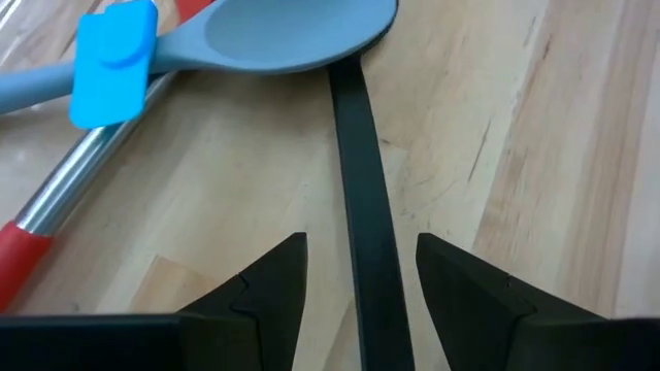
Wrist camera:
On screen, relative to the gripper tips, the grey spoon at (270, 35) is higher.
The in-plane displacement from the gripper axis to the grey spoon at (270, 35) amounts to 3.8 cm to the left and 6.9 cm up.
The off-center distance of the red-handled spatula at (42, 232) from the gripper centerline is 12.5 cm to the left.
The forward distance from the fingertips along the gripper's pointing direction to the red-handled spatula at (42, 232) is 2.0 cm.
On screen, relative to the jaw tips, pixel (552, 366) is lower.
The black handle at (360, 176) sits 4.2 cm from the gripper's fingertips.
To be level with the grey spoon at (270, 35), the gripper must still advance 6.3 cm.
